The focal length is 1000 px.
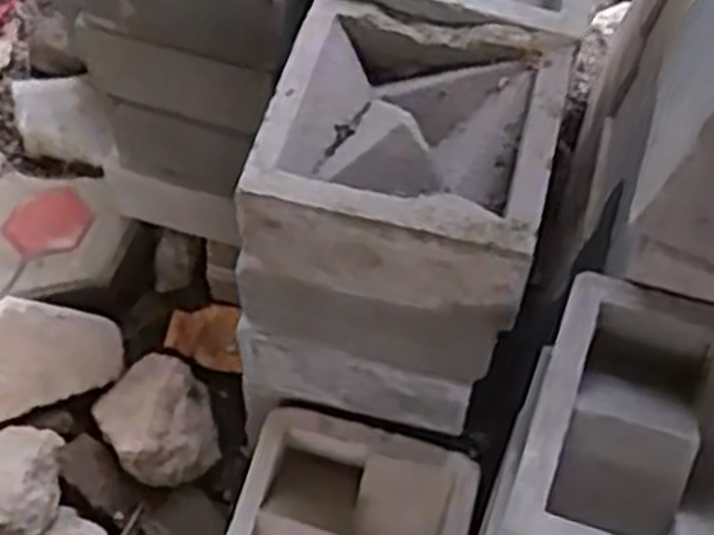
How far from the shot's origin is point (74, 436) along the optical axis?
3.570 feet

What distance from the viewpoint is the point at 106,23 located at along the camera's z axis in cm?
92.1

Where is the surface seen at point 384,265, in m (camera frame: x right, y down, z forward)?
(0.019, -0.002, 0.695)

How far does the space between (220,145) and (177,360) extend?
24.1 cm

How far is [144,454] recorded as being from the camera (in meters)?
1.026

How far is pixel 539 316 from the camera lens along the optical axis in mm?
1229

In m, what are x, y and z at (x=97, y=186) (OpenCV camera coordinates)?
(-0.313, -0.098, 1.201)

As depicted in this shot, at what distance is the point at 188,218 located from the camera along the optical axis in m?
1.143

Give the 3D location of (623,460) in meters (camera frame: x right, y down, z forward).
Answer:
(0.164, 0.118, 0.625)

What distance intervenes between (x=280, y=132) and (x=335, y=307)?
0.496ft

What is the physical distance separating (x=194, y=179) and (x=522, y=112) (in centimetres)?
45.5

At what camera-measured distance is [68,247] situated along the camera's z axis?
3.825 ft

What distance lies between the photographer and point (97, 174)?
1211mm

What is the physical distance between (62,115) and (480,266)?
2.568ft

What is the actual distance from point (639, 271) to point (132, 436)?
574 mm

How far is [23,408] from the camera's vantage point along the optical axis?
104.2 cm

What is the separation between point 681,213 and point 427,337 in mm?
212

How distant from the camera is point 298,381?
0.895m
